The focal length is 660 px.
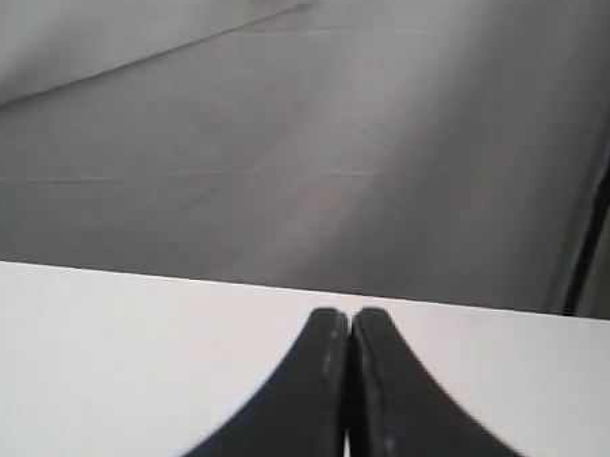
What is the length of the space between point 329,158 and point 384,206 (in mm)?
132

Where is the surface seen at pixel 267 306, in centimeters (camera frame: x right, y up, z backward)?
(-3.7, -7.6, -66.2)

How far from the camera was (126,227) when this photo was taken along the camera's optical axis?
47.94 inches

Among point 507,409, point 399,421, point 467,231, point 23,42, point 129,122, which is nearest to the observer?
point 399,421

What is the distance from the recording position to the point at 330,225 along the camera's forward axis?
1191 mm

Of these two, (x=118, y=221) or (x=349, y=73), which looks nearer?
(x=349, y=73)

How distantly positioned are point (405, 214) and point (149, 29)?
0.522 meters

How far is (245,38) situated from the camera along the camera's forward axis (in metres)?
1.042

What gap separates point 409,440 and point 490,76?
106.9 centimetres

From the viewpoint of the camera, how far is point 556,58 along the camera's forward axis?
1061mm

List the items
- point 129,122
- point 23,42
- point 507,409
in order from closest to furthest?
1. point 507,409
2. point 23,42
3. point 129,122

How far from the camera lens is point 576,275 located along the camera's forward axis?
114.9 centimetres

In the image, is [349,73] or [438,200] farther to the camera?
[438,200]

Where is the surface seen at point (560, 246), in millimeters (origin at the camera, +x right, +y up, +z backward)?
(477, -34, -1228)

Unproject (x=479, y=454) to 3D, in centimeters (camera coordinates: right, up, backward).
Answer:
(1.8, -2.3, -6.9)

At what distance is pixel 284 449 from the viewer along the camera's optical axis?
0.234ft

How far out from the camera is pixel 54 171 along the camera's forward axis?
3.812 feet

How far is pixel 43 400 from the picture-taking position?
0.543 m

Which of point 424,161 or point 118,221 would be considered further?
point 118,221

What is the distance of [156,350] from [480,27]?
2.391 feet

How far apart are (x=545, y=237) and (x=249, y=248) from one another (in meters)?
0.545

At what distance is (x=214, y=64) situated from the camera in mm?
1064

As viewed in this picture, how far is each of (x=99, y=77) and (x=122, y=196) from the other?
0.216 meters
